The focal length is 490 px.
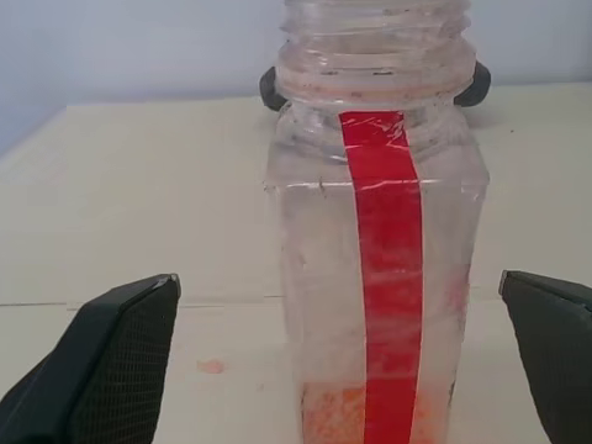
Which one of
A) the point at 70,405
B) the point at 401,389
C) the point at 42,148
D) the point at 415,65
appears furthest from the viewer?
the point at 42,148

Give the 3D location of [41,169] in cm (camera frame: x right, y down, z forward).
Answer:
(-23.8, -4.9, 46.0)

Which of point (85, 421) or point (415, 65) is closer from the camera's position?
point (85, 421)

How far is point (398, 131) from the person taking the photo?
9.9 cm

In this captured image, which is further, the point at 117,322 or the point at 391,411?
the point at 391,411

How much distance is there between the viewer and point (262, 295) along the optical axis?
0.265m

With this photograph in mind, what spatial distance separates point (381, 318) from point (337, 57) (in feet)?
0.175

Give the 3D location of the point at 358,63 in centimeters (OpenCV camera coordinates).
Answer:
(1.1, -2.7, 8.4)

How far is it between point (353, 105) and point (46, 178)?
0.423 m

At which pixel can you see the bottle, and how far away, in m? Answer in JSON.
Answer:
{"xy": [378, 318], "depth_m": 0.103}

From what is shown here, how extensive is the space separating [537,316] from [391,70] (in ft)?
0.168

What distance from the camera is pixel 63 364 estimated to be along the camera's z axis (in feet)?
0.210

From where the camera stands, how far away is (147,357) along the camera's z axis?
0.264 feet

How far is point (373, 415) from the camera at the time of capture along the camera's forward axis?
0.118m

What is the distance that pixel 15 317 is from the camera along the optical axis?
27.0 cm

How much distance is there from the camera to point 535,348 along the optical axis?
0.087 metres

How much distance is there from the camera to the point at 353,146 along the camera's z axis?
97 mm
